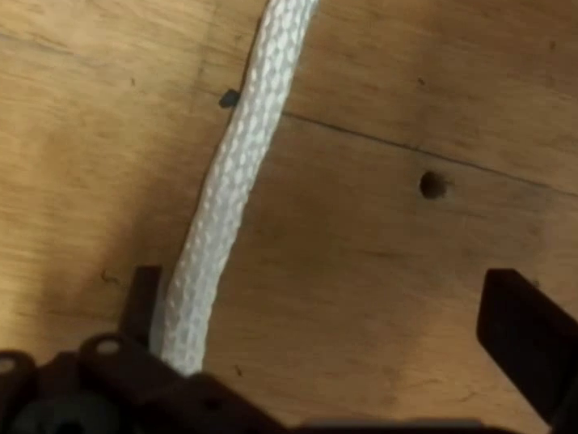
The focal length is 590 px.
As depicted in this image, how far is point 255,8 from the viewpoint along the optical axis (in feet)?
0.574

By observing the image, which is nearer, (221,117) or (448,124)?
(221,117)

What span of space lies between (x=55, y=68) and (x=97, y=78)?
0.039 ft

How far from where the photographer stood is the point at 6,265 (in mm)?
159

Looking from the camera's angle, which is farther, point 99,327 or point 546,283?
point 546,283

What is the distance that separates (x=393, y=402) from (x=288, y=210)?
72 millimetres

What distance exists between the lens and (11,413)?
3.62 inches

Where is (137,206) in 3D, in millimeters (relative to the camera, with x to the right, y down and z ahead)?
(-44, -3, 169)

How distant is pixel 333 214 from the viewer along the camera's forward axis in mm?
187

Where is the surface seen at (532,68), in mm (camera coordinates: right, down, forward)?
(77, -48, 203)

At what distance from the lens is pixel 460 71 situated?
0.641 ft

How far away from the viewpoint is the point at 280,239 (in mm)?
182

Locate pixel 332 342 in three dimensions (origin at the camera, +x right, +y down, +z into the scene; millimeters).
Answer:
(13, 39, 190)

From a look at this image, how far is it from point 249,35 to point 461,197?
0.085 meters

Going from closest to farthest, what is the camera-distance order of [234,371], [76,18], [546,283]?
1. [76,18]
2. [234,371]
3. [546,283]

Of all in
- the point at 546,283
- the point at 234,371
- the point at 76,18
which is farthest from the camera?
the point at 546,283

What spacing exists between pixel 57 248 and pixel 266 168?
0.066 m

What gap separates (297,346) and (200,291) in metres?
0.037

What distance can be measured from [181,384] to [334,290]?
0.322 feet

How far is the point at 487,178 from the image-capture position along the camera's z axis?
20.1 cm

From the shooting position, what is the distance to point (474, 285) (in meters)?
0.203

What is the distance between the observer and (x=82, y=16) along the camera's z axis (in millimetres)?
160

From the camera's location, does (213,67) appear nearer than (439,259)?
Yes
